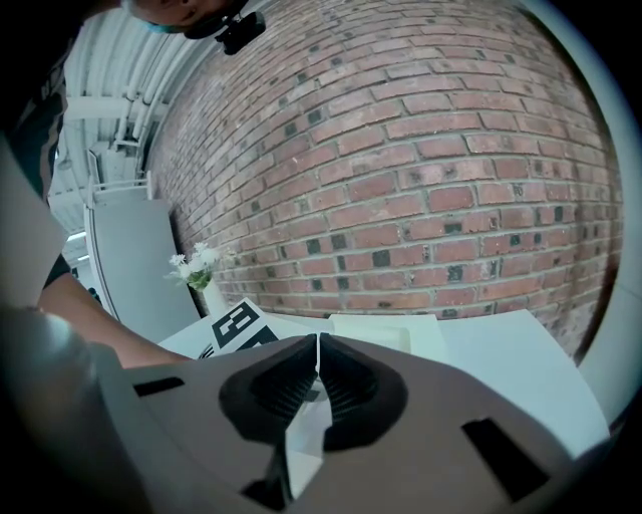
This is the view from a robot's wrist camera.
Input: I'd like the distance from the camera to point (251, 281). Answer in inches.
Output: 23.0 in
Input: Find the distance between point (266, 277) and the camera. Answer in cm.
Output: 53.9 cm
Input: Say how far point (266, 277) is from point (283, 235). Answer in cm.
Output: 18.5 cm
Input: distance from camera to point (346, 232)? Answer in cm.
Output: 37.5 cm
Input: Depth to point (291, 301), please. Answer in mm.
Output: 517 mm
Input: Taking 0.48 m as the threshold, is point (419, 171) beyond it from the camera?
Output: nope
